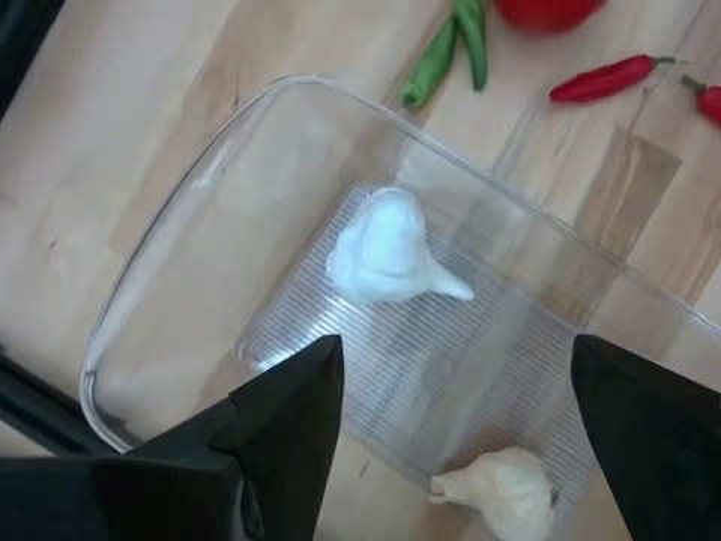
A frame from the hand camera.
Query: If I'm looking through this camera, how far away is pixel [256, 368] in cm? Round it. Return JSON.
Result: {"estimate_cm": 28}
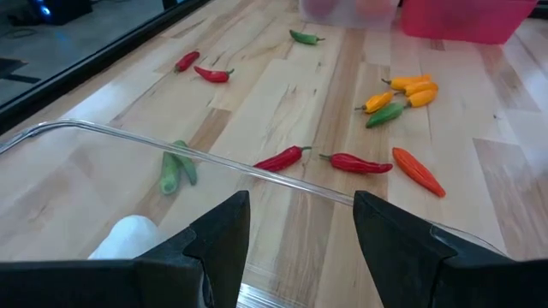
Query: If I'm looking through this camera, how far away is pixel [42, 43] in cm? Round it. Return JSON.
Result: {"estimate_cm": 233}
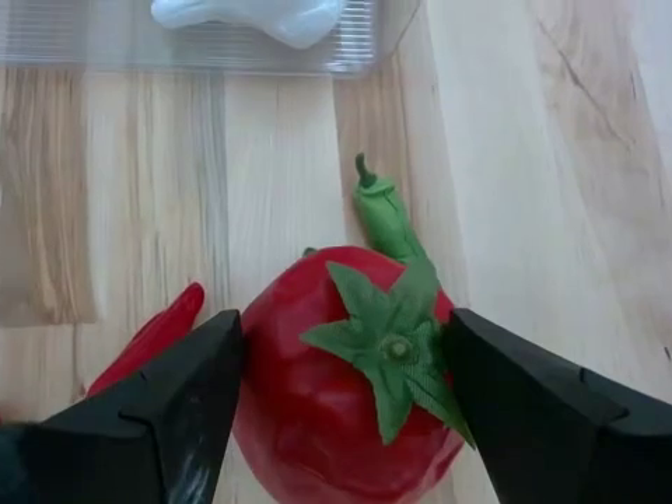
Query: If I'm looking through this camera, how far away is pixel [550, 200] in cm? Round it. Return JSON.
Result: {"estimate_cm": 17}
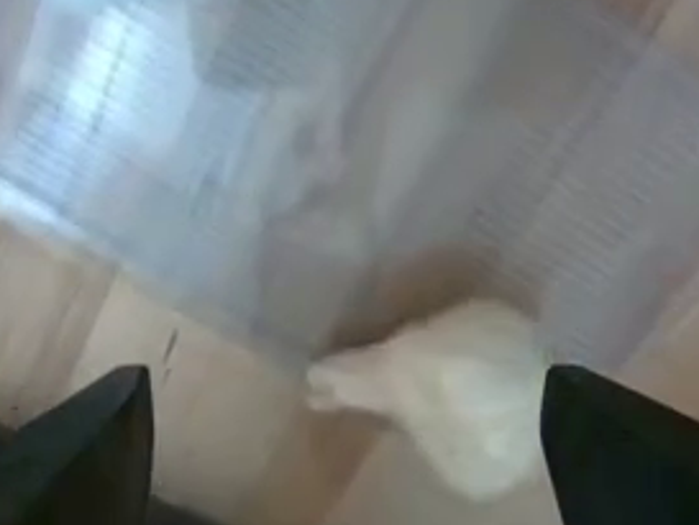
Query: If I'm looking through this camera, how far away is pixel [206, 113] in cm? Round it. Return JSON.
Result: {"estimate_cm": 20}
